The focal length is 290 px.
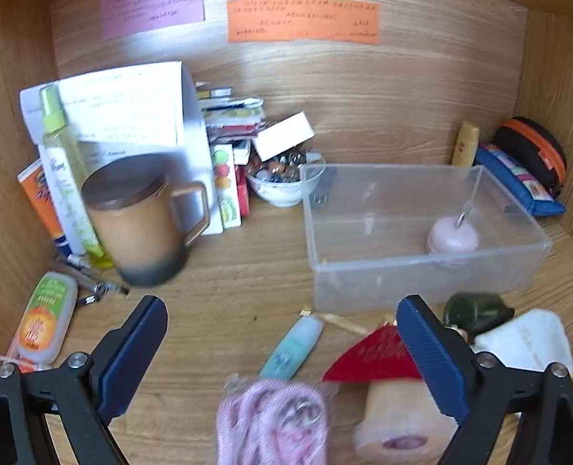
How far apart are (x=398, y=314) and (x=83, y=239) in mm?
324

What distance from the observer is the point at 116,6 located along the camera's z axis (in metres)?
0.249

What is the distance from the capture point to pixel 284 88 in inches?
14.64

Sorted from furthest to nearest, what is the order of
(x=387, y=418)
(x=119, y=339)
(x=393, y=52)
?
(x=393, y=52) > (x=387, y=418) > (x=119, y=339)

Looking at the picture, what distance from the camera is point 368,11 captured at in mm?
306

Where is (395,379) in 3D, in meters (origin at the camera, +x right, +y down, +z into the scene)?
(0.068, 0.093, 0.158)

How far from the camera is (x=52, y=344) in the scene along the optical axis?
20.1 centimetres

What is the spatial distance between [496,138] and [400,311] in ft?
1.642

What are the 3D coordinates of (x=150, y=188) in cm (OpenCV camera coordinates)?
(-11.7, -3.7, 23.2)

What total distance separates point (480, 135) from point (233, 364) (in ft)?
1.810

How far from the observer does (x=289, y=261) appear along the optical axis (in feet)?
1.045

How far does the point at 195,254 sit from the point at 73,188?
158 millimetres

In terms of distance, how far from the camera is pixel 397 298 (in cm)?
24.9

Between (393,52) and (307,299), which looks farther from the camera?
(393,52)

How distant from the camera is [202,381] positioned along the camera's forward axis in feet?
0.693

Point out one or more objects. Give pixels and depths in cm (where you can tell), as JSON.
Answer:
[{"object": "round pink case", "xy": [452, 237], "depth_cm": 28.0}, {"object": "clear plastic bin", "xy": [539, 250]}, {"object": "bagged pink cord", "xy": [271, 437]}, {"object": "teal tube", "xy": [291, 347], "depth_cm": 22.4}, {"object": "brown lidded mug", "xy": [136, 218], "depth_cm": 23.4}, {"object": "white drawstring bag", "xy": [525, 345]}]

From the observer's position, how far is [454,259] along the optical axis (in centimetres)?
21.4

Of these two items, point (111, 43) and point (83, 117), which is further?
point (111, 43)
